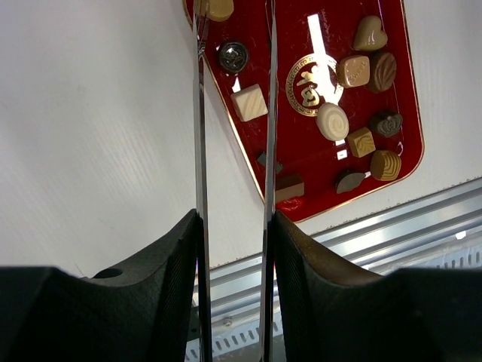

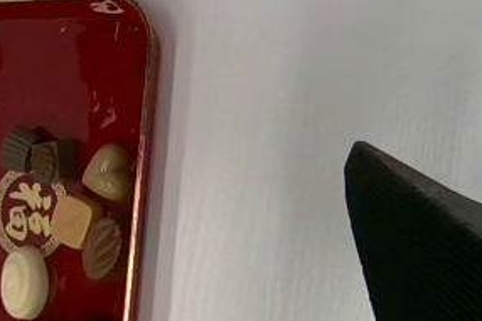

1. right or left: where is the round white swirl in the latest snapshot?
left
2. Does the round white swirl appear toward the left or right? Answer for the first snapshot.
right
